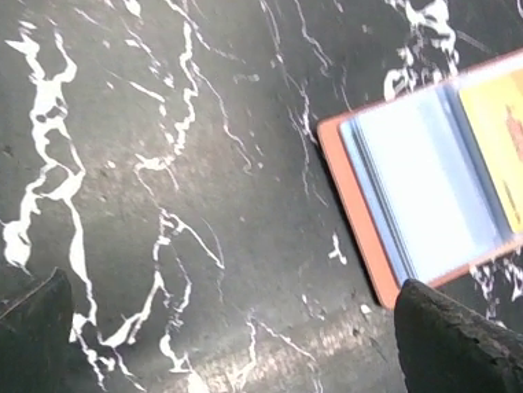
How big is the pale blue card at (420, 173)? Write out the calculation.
Actual size ≈ 9.4 cm
Opposite edges: (393, 104), (456, 266)
Size in pixels = √((456 - 393)² + (266 - 104)²) = 174 px
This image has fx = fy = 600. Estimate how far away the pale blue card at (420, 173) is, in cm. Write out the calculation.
Depth = focal length × actual size / size in pixels = 600 × 9.4 / 174 = 32.4 cm
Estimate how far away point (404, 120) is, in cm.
31.9
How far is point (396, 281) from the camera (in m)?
0.314
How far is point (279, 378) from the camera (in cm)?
30.0
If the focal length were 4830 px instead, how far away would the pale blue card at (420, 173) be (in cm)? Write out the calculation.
Depth = focal length × actual size / size in pixels = 4830 × 9.4 / 174 = 260.9 cm
